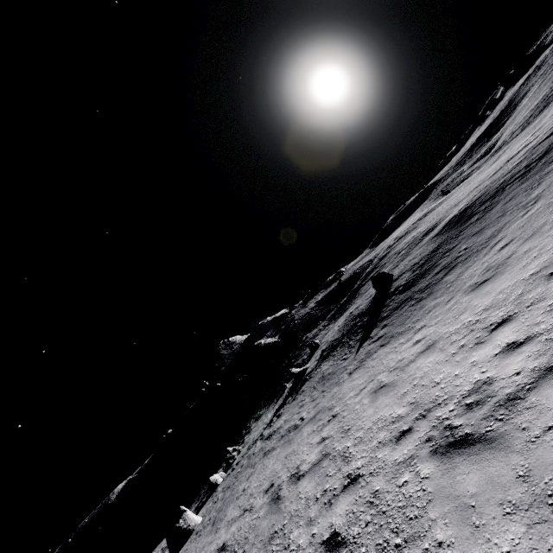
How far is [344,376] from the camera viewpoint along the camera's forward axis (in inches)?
480

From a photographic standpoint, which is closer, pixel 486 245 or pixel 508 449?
pixel 508 449

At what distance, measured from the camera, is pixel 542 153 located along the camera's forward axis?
42.7 feet

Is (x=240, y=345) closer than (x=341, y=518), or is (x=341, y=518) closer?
(x=341, y=518)

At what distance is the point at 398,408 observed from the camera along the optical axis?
5.88m

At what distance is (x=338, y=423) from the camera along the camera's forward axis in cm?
809

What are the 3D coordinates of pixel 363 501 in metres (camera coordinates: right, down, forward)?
(1.36, 3.53, 4.33)

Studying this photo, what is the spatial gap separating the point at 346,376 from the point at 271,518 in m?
6.27

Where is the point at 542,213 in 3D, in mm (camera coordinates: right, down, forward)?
(7823, -1844, 8141)

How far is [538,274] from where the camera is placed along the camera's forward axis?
18.5ft

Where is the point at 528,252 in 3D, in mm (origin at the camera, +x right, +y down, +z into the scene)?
(6277, -592, 6891)

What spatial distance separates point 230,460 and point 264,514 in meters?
18.1

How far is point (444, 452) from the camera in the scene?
12.3 ft

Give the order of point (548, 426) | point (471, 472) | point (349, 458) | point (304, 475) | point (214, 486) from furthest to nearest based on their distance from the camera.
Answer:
point (214, 486) > point (304, 475) > point (349, 458) > point (471, 472) > point (548, 426)

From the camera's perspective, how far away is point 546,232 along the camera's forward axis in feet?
22.6

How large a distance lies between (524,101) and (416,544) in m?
56.5

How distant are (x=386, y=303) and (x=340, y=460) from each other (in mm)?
11655

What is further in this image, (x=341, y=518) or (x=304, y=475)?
(x=304, y=475)

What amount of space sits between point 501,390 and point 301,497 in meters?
4.93

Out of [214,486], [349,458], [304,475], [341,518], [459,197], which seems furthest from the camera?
[459,197]

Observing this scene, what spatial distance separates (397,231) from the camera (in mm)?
46031

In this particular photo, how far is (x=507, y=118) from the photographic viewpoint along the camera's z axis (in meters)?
43.0

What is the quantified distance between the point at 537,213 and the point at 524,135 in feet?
70.1
